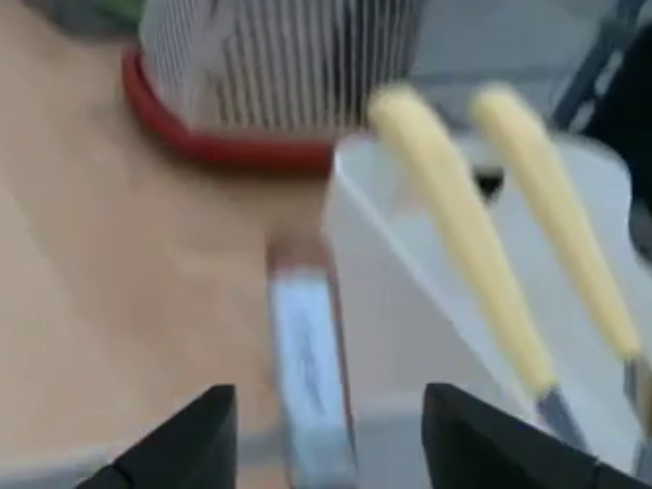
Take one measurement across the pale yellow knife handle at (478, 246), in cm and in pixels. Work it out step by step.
Real size ≈ 11.4 cm
Edges: (387, 88), (555, 379)
Size in the image = √((555 - 387)² + (379 - 88)²) = 336 px
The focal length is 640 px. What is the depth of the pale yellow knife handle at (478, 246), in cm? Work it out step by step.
Distance = focal length × real size / size in the image = 640 × 11.4 / 336 = 21.7 cm
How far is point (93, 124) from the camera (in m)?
0.341
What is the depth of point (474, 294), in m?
0.213
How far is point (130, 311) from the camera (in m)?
0.253
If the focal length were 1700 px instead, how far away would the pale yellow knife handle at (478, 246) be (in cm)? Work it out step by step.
Distance = focal length × real size / size in the image = 1700 × 11.4 / 336 = 57.7 cm
